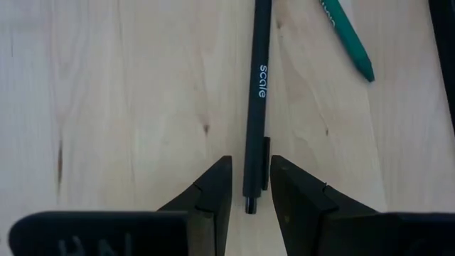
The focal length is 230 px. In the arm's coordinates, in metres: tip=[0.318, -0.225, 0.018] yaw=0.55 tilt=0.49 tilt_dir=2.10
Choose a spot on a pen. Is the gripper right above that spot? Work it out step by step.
Pen: pixel (254, 169)
Spot straight below the gripper: (248, 169)
Error right in the image ≈ 0.003 m
Error up in the image ≈ 0.001 m
Image right, in the arm's axes = (cos(yaw), sin(yaw)) = (cos(0.55), sin(0.55)) = (0.853, 0.523)
Image up, in the arm's axes = (-sin(yaw), cos(yaw)) = (-0.523, 0.853)
Move = error right × image right + error up × image up = 0.003 × (0.853, 0.523) + 0.001 × (-0.523, 0.853) = (0.002, 0.002) m
Goal = tip + move = (0.318, -0.225) + (0.002, 0.002) = (0.320, -0.223) m
Length of the move = √(0.002² + 0.002²) = 0.003 m
Lined up (within 0.02 m)? 0.003 < 0.02, so yes
